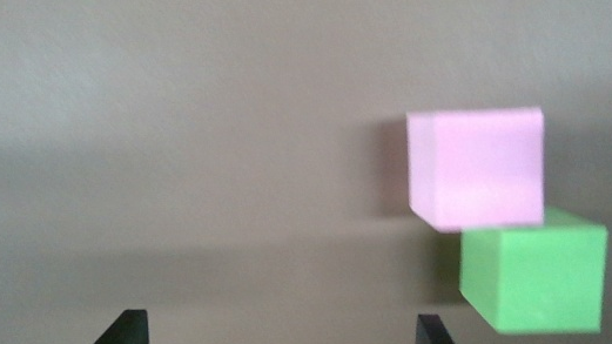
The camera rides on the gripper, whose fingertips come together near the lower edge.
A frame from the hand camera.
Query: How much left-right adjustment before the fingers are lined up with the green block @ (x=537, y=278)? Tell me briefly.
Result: Around 13.7 cm to the right.
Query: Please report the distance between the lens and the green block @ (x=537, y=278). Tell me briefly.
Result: About 25.4 cm.
